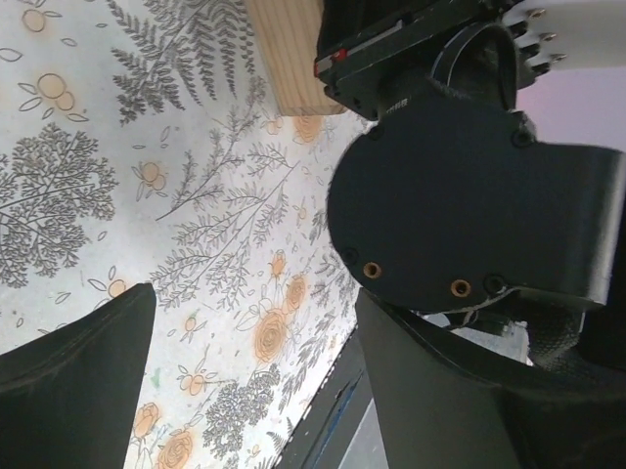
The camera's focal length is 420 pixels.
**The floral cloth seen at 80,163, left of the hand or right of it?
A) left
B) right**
A) left

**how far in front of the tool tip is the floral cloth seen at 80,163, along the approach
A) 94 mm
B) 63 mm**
B) 63 mm

